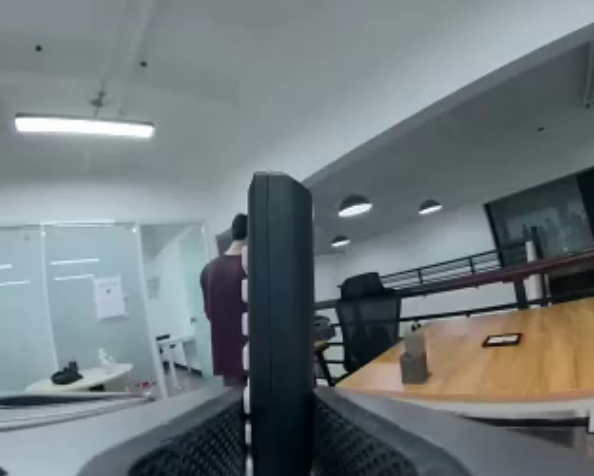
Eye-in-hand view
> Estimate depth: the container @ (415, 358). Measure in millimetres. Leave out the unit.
1075
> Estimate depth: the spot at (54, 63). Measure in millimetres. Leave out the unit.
2284
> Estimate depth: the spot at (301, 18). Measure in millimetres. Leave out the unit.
2816
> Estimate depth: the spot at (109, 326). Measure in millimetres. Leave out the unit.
3117
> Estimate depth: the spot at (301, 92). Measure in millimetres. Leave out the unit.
3020
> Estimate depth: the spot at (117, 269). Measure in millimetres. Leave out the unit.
3375
